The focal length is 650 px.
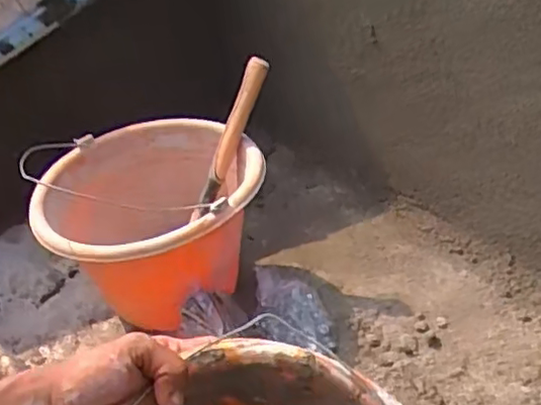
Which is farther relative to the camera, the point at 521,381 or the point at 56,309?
the point at 56,309

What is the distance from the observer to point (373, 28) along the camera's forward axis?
787 millimetres

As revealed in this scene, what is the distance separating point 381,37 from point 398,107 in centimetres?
8.8

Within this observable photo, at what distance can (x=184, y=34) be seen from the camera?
1.026 metres

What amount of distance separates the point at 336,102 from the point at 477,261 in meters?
0.285

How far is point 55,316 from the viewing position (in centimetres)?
81.3

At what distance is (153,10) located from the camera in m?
0.927

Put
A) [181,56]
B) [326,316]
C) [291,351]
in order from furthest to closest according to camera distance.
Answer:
1. [181,56]
2. [326,316]
3. [291,351]

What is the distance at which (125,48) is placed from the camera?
0.954m

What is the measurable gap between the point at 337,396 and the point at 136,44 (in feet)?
2.275

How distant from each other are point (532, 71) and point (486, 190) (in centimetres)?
16.5

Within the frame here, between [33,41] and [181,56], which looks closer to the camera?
[33,41]

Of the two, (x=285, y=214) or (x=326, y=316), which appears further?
(x=285, y=214)

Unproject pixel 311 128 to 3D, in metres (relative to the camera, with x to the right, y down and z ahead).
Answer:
(0.060, -0.106, 0.952)

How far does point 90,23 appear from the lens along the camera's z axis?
890 mm

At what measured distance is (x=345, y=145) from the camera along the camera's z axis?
922 mm

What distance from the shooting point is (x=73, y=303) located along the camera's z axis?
2.681 feet

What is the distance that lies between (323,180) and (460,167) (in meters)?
0.222

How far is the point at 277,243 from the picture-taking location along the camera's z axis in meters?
0.896

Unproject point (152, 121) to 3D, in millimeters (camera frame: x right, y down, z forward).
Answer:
(-145, -99, 803)

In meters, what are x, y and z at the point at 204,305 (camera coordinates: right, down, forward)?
(-0.070, 0.110, 0.697)

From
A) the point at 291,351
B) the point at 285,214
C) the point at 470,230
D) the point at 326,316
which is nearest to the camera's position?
the point at 291,351

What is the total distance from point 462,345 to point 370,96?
0.341 m
